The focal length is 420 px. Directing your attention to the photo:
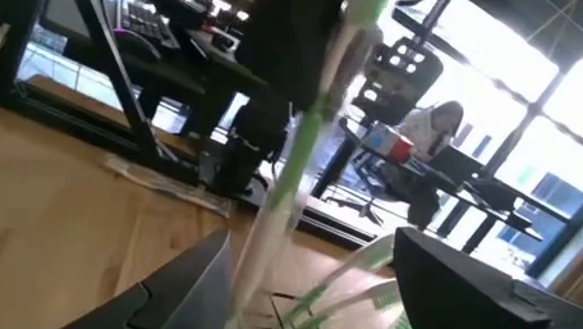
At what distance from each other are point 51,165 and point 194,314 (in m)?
0.503

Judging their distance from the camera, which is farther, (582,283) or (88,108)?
(582,283)

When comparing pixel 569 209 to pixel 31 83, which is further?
pixel 569 209

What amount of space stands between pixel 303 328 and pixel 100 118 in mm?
488

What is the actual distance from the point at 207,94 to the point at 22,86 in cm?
45.4

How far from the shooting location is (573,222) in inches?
167.63

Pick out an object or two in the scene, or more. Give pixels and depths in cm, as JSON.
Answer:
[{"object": "long green-and-white toothbrush", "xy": [298, 159], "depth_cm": 19.0}, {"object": "caddy", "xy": [285, 324], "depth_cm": 29.6}, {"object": "person", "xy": [440, 133], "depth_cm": 301.2}]

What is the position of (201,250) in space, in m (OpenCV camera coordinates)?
(-0.019, 0.018, 0.089)

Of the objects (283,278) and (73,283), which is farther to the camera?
(283,278)

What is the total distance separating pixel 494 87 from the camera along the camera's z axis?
12.532 ft

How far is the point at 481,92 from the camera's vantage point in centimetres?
381.8

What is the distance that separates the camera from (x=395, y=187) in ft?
10.533

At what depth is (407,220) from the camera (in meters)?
3.348

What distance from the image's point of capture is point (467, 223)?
365.3 centimetres

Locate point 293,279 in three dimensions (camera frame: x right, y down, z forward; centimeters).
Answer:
(0.2, 15.6, 56.1)

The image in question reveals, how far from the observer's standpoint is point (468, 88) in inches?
149.86

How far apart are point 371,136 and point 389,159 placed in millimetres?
181

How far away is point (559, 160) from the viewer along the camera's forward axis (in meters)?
4.079
